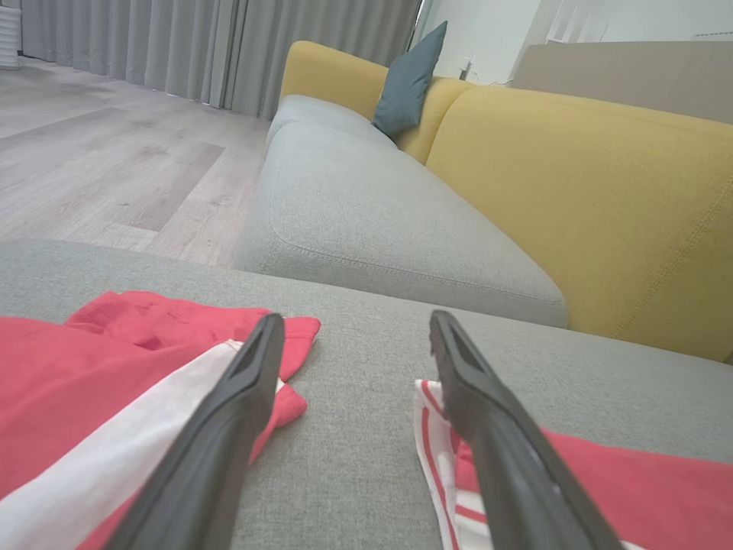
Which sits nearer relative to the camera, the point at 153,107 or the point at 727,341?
the point at 727,341

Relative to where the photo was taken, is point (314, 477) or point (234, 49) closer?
point (314, 477)

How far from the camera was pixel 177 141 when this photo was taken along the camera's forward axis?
1962 mm

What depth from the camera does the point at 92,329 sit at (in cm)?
18.5

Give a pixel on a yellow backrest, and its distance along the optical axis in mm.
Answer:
(629,214), 638 mm

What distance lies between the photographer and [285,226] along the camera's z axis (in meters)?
0.546

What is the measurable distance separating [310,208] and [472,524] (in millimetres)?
503

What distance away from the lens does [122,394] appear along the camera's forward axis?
15.0 cm

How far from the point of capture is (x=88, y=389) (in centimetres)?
14.5

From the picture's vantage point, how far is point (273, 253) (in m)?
0.515

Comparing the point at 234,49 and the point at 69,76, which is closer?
the point at 69,76

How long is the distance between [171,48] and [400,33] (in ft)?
6.253

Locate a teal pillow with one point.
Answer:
(408,85)

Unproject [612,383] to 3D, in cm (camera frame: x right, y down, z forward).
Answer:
(22.7, 10.0, 34.2)

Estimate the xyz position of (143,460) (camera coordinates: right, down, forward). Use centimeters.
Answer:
(-8.6, 7.2, 13.6)

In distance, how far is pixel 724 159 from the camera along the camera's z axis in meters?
0.543

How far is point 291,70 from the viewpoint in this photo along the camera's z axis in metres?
2.542

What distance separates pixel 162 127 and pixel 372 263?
2135 millimetres

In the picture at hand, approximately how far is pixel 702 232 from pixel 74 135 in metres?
2.132
